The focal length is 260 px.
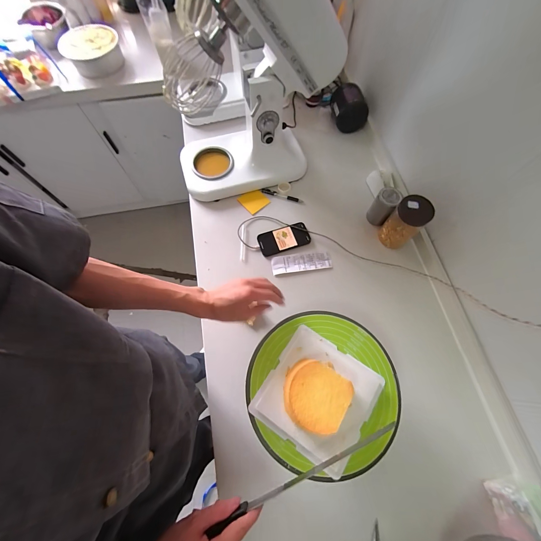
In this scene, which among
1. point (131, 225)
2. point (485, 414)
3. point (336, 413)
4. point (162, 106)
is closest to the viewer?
point (336, 413)

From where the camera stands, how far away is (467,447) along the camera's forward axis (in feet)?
1.94

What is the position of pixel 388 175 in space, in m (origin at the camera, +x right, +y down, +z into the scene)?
(0.358, -0.289, 0.777)

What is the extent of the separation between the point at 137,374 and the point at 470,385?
0.73 m

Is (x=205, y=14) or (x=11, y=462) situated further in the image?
(x=205, y=14)

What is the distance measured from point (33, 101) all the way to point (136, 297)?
1.18 metres

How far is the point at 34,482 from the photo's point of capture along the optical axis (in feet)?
0.60

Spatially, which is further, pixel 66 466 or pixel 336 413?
pixel 336 413

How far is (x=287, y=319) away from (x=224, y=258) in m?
0.29

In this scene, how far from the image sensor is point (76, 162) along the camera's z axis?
1300mm

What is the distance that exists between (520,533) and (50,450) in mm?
774

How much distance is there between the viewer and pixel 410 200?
25.25 inches

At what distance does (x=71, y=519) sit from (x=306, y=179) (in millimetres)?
858

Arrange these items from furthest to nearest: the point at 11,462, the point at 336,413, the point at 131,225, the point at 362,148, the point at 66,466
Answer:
the point at 131,225
the point at 362,148
the point at 336,413
the point at 66,466
the point at 11,462

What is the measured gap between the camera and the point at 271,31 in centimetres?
49.4

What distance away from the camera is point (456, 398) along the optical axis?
629 mm

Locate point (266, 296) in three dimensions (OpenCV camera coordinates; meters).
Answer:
(-0.007, 0.048, 0.469)

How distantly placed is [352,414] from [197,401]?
0.29m

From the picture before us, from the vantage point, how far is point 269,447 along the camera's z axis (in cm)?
45.9

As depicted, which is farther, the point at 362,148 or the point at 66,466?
the point at 362,148

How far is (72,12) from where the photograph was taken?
1032 millimetres

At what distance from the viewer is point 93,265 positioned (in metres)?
0.37

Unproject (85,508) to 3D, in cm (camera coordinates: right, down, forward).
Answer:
(-15.2, 19.6, 21.0)
